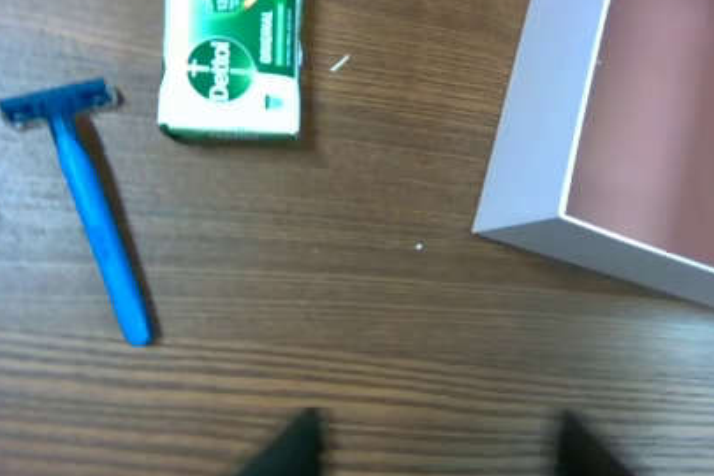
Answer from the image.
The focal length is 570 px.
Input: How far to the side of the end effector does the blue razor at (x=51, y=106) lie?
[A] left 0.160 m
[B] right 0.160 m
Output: A
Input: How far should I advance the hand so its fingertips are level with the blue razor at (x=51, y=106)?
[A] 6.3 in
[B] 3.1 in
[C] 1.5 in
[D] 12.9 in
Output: A
